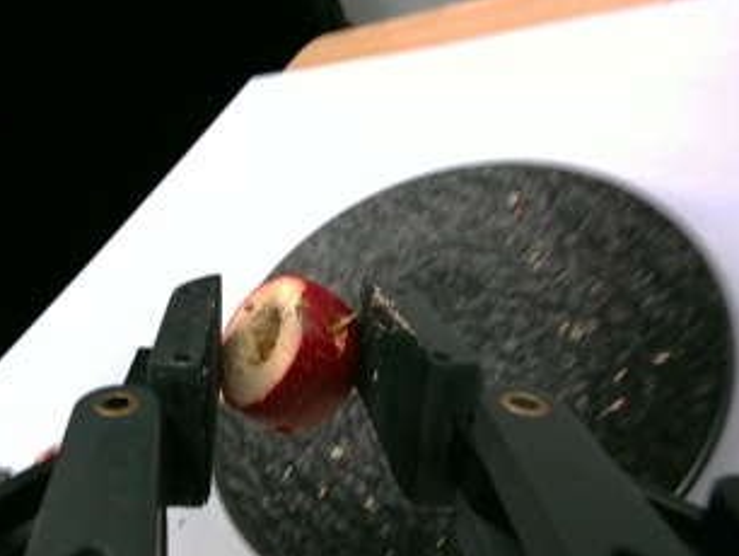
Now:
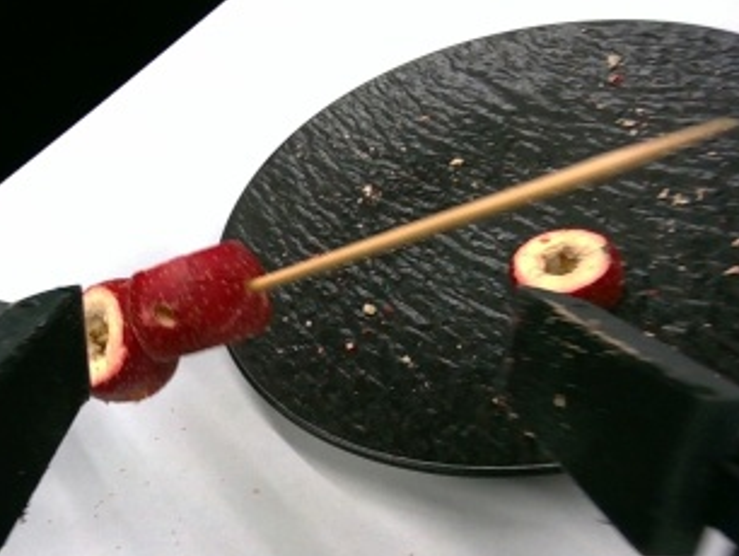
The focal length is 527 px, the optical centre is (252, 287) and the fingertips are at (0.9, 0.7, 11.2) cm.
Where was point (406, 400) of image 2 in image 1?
[370, 545]
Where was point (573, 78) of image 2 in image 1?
[487, 213]
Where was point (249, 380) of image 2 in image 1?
[245, 535]
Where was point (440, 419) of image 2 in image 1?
out of view
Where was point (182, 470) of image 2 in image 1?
out of view
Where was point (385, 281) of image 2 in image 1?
[352, 421]
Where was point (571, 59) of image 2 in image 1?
[483, 195]
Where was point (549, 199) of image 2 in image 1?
[480, 330]
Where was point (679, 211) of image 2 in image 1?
[576, 344]
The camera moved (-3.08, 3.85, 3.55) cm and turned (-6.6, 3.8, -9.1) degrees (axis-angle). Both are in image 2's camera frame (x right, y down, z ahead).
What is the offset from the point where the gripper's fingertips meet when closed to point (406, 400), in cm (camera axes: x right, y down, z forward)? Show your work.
Match in image 1: (370, 545)
Lens distortion: small
With the camera's turn undone = (370, 545) rotated by (6.6, -3.8, 9.1) degrees = (294, 483)
Shift in x = 294 - 406 = -112 px
Pixels from centre = 294 - 252 = 42 px
Depth = (focal length · move right - pixels from centre · move ahead) / shift = (527 · (-3.08) - 42 · 3.55) / (-112) = (-1623.16 - 149.1) / (-112) = -1772.26 / (-112) = 15.8 cm
Right of the camera = (x - centre x) · depth / focal length = (406 - 252) · 15.8 / 527 = 4.6 cm
Down from the camera = (y - centre y) · depth / focal length = (400 - 287) · 15.8 / 527 = 3.4 cm
From the fingertips = (right, down, depth) - fingertips = (4.6, 3.4, 15.8) - (0.9, 0.7, 11.2) = (3.7, 2.7, 4.6) cm
Would the fingertips close on that exact spot? no
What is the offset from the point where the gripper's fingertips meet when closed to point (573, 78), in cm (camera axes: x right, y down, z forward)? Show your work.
Match in image 1: (487, 213)
Lens distortion: small
With the camera's turn undone = (487, 213) rotated by (6.6, -3.8, 9.1) degrees = (464, 188)
Shift in y = 188 - 78 = 110 px
Pixels from centre = 188 - 287 = -99 px
Depth = (focal length · move down - pixels from centre · move ahead) / shift = (527 · 3.85 - (-99) · 3.55) / 110 = (2028.95 - (-351.45)) / 110 = 2380.4 / 110 = 21.6 cm
Right of the camera ≈ 13.3 cm
Down from the camera ≈ -8.7 cm
From the fingertips = (right, down, depth) - fingertips = (13.3, -8.7, 21.6) - (0.9, 0.7, 11.2) = (12.4, -9.4, 10.4) cm
Would the fingertips close on that exact spot? no
